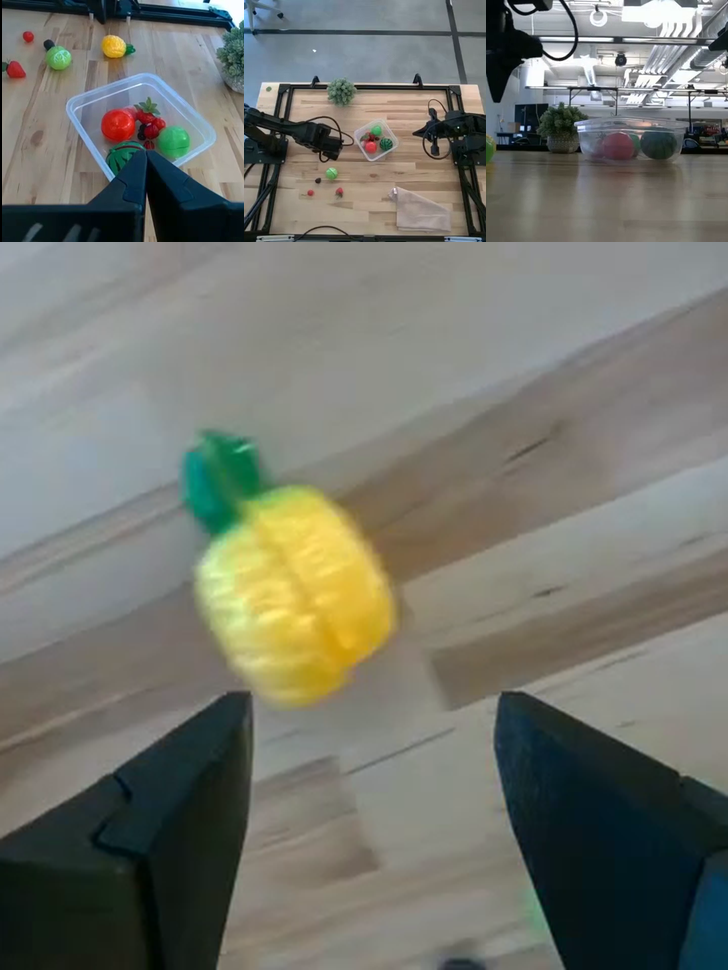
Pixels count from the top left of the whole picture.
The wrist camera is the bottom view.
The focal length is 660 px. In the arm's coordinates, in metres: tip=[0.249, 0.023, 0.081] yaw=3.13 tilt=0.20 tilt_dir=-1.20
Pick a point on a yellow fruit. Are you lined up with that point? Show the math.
Yellow fruit: pixel (292, 590)
Where the gripper would land: (387, 645)
Offset right in the image ≈ -0.024 m
Offset up in the image ≈ 0.015 m
Image right, in the arm's axes = (cos(yaw), sin(yaw)) = (cos(3.13), sin(3.13)) = (-1.000, 0.012)
Image up, in the arm's axes = (-sin(yaw), cos(yaw)) = (-0.012, -1.000)
Move = offset right · image right + offset up · image up = -0.024 · (-1.000, 0.012) + 0.015 · (-0.012, -1.000) = (0.024, -0.015) m
Goal = tip + move = (0.249, 0.023) + (0.024, -0.015) = (0.273, 0.008) m
Length of the move = √(0.024² + (-0.015)²) = 0.028 m
Lined up (within 0.02 m)? 0.028 ≥ 0.02, so no
